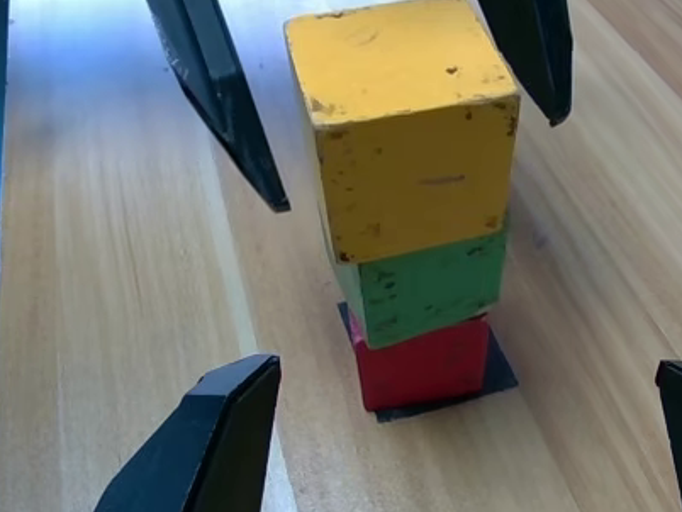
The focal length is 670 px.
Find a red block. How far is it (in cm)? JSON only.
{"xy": [440, 365], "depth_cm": 20.9}
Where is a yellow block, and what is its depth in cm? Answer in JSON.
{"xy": [406, 82], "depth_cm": 13.0}
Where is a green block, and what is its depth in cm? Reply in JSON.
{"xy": [401, 297], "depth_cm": 17.1}
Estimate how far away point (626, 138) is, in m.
0.30
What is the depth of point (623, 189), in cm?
28.1
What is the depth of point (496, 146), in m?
0.14
